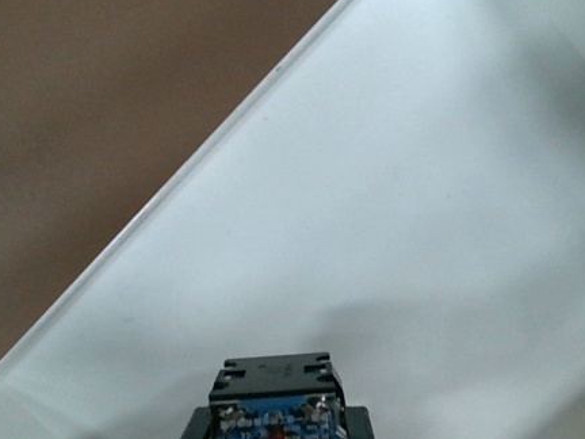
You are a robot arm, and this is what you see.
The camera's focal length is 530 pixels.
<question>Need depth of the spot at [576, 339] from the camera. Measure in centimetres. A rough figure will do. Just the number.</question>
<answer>22</answer>
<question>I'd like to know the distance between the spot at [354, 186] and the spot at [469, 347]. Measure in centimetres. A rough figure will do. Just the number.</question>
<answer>9</answer>
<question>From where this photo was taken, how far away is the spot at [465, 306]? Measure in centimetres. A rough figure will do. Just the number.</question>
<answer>22</answer>
